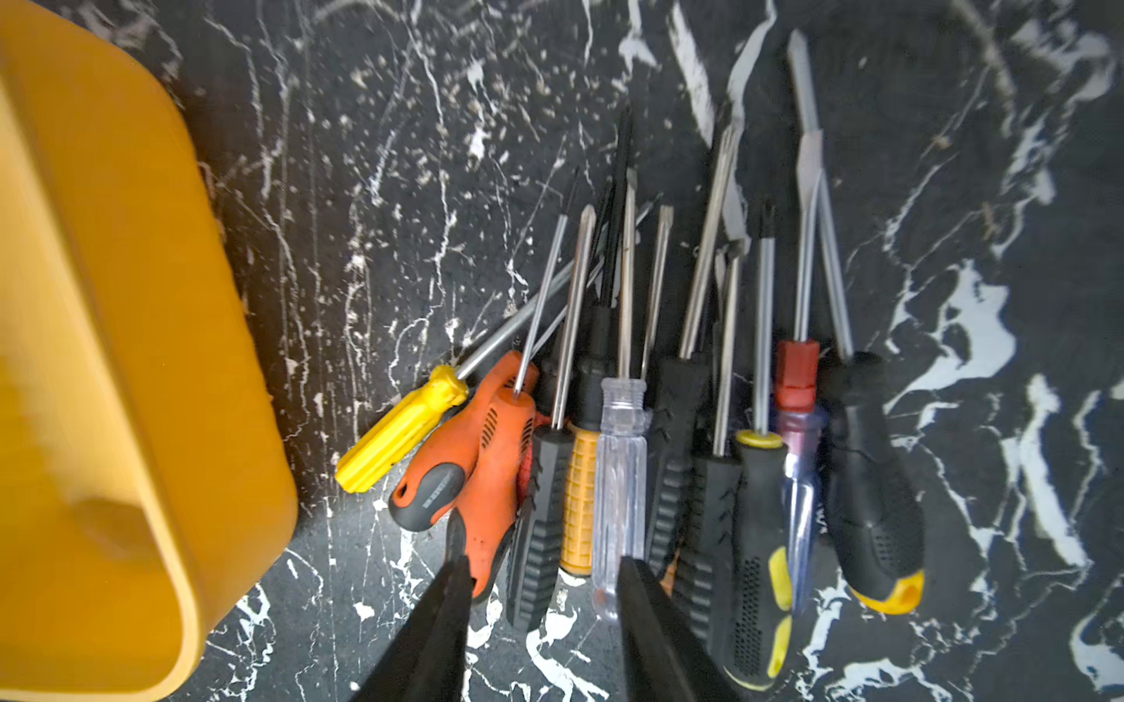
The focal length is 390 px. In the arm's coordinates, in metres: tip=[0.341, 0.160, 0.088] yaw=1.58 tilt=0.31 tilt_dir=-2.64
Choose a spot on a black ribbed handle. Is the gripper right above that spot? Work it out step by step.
Black ribbed handle: pixel (539, 516)
Spot straight below the gripper: (568, 481)
Error right in the image ≈ -0.009 m
Error up in the image ≈ -0.011 m
Image right, in the arm's axes = (cos(yaw), sin(yaw)) = (cos(1.58), sin(1.58)) = (-0.009, 1.000)
Image up, in the arm's axes = (-sin(yaw), cos(yaw)) = (-1.000, -0.009)
Move = error right * image right + error up * image up = -0.009 * (-0.009, 1.000) + (-0.011) * (-1.000, -0.009) = (0.011, -0.009) m
New position = tip + move = (0.341, 0.160) + (0.011, -0.009) = (0.352, 0.151) m
Length of the move = sqrt(0.011^2 + (-0.009)^2) = 0.014 m
Lined up (within 0.02 m)? 0.014 < 0.02, so yes
